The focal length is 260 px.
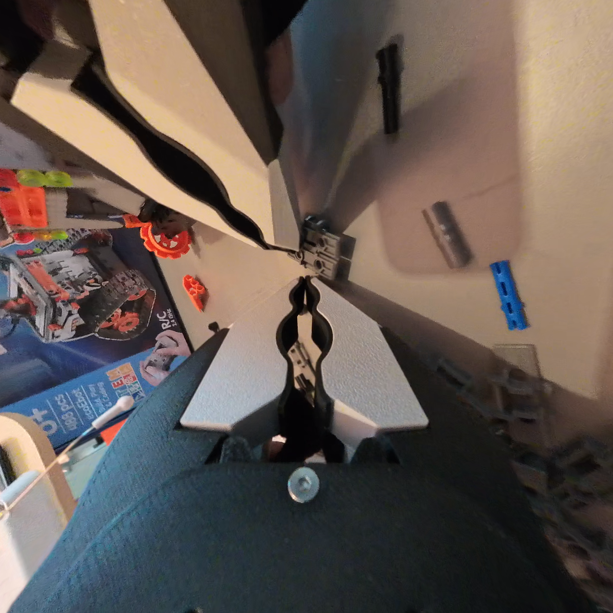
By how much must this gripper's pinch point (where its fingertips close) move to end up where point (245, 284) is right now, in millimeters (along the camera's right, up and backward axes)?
(-48, 2, -53)

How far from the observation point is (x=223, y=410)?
6.7cm

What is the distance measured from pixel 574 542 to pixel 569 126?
0.14 metres

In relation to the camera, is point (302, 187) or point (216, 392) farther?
point (302, 187)

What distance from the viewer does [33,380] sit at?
25.3 centimetres

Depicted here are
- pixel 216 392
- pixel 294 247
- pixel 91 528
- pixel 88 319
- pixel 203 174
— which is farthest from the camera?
pixel 88 319

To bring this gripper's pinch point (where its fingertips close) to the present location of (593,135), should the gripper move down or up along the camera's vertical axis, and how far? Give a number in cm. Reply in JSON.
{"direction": "up", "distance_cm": 2.8}

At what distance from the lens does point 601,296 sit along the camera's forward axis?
0.07m

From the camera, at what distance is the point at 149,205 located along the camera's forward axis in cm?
16.7

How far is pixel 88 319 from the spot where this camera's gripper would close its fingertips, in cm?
27.3

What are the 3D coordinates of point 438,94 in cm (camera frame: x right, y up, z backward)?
(4.3, 6.9, -8.4)

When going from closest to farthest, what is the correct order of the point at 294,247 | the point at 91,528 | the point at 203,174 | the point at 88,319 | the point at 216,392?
1. the point at 91,528
2. the point at 216,392
3. the point at 203,174
4. the point at 294,247
5. the point at 88,319

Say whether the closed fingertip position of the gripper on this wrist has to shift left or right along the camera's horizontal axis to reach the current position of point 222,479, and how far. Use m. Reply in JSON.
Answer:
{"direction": "left", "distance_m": 0.016}

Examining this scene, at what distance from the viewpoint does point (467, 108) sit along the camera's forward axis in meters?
0.08

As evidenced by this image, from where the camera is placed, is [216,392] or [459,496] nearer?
[459,496]

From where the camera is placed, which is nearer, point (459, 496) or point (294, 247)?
point (459, 496)

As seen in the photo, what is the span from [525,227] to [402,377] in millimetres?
61

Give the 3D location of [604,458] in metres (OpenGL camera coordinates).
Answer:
(0.093, -0.047, -0.080)

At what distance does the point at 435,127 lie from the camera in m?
0.09

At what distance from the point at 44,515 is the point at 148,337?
0.18 m

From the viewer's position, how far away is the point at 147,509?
4.6 cm

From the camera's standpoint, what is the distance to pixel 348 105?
105 mm

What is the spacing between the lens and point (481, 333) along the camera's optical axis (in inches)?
3.93

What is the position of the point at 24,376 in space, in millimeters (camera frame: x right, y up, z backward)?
(-274, -68, -250)

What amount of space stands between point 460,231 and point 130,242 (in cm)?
34.8

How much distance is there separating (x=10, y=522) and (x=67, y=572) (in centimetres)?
21.2

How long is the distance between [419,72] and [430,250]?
0.194 feet
